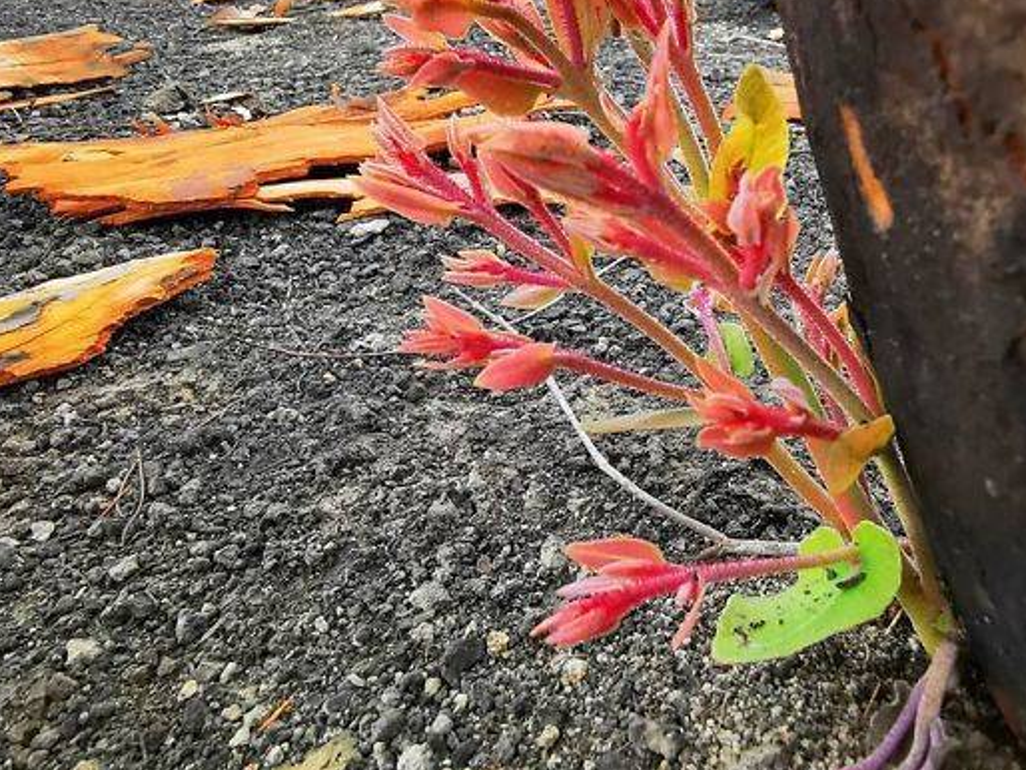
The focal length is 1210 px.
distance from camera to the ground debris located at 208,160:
748 mm
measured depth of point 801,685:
293 mm
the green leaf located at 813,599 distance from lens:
256 mm
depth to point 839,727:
279 mm
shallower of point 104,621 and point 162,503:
point 104,621
